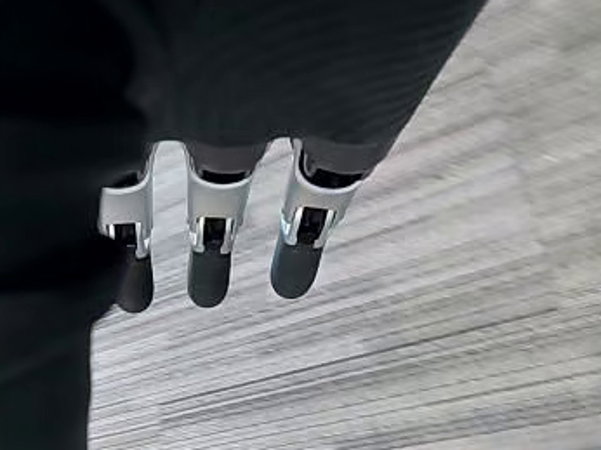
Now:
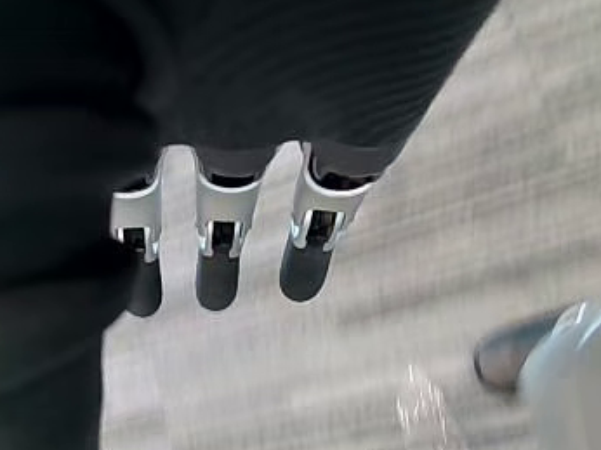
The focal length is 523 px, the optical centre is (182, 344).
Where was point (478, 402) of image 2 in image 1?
out of view
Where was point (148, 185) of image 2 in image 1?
on the gripper
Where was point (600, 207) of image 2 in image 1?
[592, 363]
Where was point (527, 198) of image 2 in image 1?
[516, 348]
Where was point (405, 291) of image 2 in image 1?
[395, 429]
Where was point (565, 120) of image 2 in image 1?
[557, 271]
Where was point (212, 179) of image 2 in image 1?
on the gripper
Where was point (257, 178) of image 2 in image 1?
on the gripper
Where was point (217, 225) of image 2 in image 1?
on the gripper
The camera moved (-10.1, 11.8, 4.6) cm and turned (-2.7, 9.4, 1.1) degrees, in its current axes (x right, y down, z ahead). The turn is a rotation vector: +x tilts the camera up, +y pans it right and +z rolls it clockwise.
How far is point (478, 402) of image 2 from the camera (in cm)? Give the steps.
In image 1: out of view, so can't triangulate
Estimated depth ≈ 52.7 cm
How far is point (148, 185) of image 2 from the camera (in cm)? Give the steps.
In image 1: it moves with the camera, so can't triangulate
Estimated depth ≈ 13.4 cm
